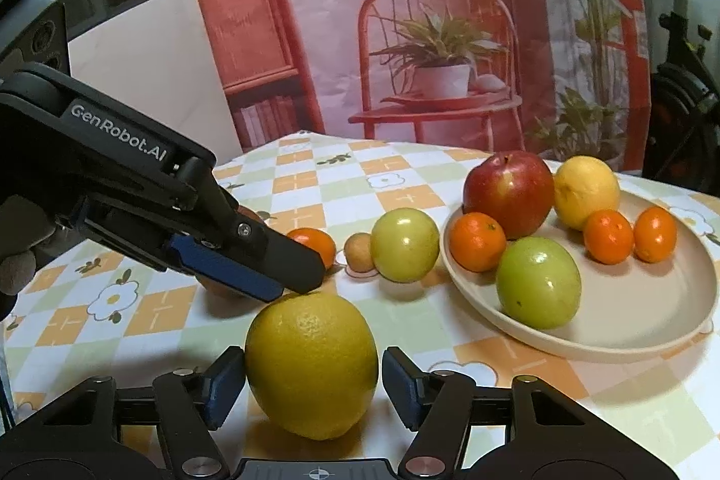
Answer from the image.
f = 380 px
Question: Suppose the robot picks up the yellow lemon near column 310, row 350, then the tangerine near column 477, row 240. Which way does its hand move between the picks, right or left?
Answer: Right.

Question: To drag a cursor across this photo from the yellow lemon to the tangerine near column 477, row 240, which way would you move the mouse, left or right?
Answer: Right.

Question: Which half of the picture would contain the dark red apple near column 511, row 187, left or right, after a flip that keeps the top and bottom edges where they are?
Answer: Left.

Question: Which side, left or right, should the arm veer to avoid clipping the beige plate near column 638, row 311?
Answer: Left.

